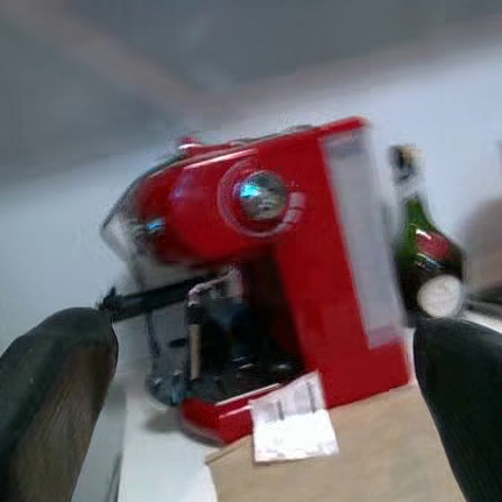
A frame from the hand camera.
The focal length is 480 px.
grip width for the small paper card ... 7cm
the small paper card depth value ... 43cm
